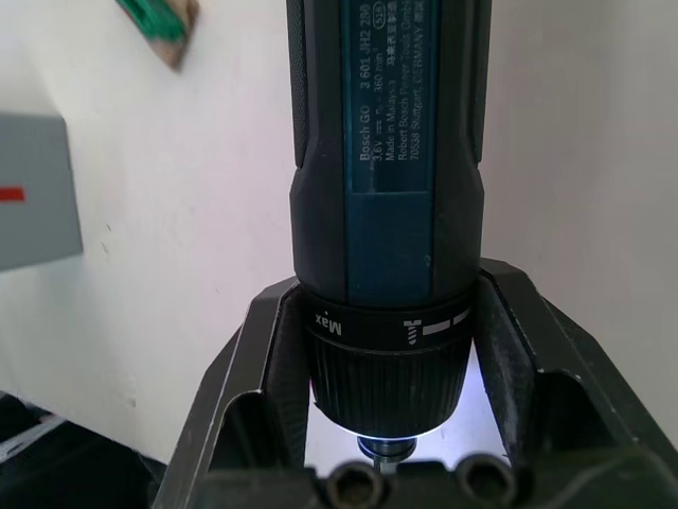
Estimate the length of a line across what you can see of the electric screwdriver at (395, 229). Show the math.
Physical size ≈ 3.4 cm
Edge pixels: (292, 229), (480, 229)
Apparent size = 480 - 292 = 188 px
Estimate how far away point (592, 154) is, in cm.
9.4
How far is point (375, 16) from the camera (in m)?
0.061
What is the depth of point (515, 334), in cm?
6.5
